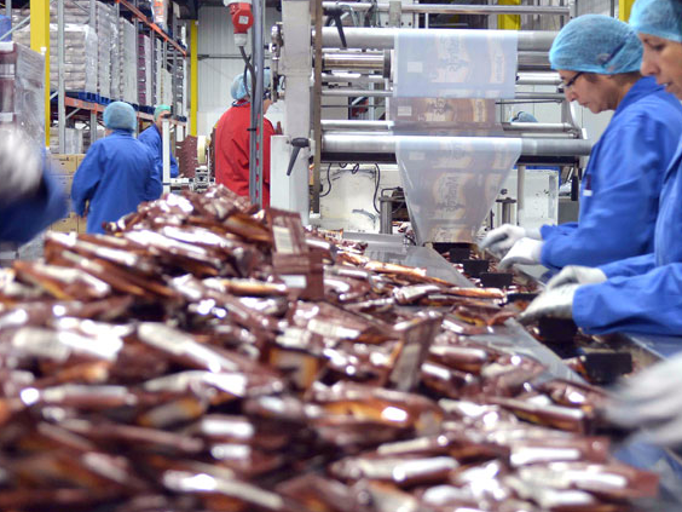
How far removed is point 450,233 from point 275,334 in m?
2.89

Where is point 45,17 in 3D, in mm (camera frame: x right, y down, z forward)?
(-3046, -2461, 10181)

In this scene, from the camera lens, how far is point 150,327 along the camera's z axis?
1.29 metres

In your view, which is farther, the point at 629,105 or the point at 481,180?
the point at 481,180

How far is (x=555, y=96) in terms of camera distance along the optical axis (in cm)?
498

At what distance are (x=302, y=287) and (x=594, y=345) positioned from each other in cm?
106

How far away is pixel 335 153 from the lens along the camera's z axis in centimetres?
403

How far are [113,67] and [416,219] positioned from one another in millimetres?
8664

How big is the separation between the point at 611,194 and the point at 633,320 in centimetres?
92

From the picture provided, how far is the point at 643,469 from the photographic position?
1344 mm

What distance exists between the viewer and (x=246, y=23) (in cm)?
386

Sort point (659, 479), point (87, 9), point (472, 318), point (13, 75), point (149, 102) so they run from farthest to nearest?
point (149, 102) > point (87, 9) > point (13, 75) > point (472, 318) > point (659, 479)

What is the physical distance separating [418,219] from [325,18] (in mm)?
1061

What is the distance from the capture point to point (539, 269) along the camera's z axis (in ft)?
12.1

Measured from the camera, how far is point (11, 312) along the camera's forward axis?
4.34ft

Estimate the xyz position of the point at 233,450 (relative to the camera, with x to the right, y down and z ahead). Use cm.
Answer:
(-11, 20, 105)

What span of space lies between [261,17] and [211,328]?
7.22ft

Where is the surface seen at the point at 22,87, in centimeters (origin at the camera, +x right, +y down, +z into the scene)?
(-242, -128, 755)

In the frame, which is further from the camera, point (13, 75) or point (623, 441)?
point (13, 75)

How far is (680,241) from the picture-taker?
2.54 m

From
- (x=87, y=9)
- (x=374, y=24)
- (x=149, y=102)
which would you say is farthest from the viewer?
(x=149, y=102)

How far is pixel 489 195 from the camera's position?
4.14 m

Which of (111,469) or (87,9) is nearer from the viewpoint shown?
(111,469)
